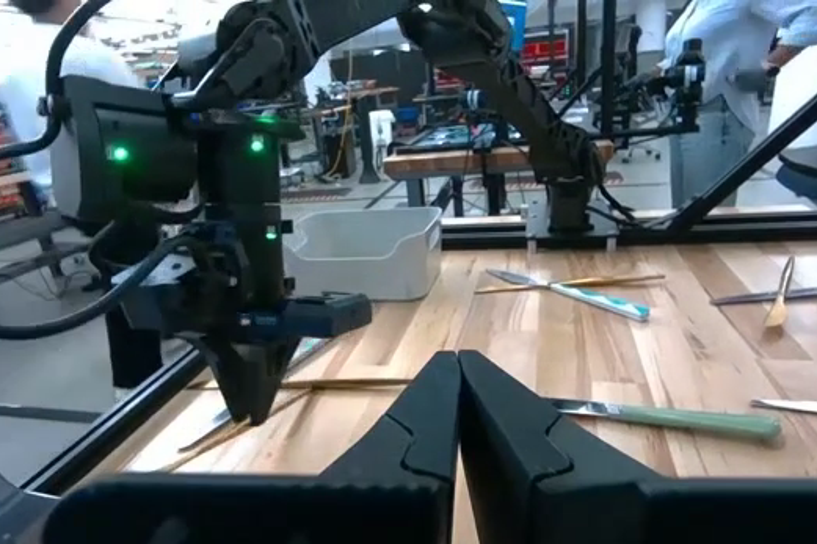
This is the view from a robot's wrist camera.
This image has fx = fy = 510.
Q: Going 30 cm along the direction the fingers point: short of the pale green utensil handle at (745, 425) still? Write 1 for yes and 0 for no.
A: 0
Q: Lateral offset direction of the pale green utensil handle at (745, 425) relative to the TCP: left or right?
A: Right.
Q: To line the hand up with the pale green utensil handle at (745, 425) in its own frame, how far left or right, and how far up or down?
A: 20.7 cm to the right / 14.4 cm down.
